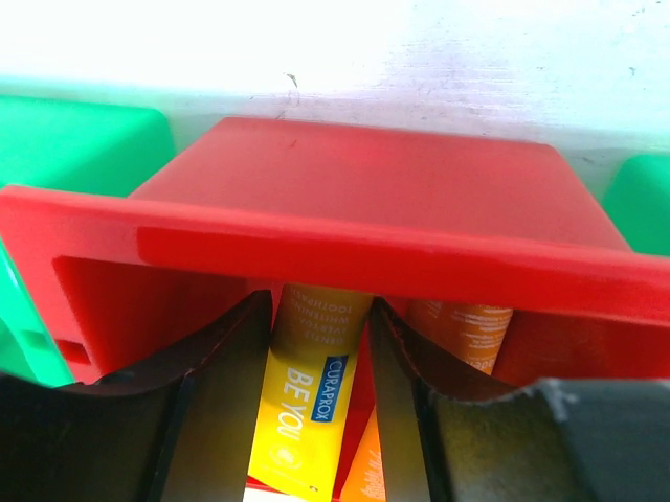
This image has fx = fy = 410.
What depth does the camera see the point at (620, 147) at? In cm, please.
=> Depth: 11.7 cm.
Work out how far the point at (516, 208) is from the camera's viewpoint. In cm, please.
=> I'd say 8.1 cm.
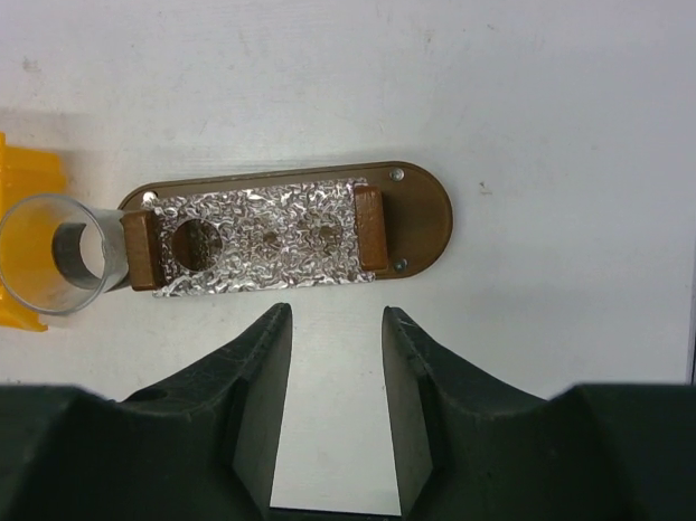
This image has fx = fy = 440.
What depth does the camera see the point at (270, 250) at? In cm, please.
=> Depth: 31.9 cm.
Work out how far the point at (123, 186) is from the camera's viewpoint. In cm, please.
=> I'd say 42.3 cm.
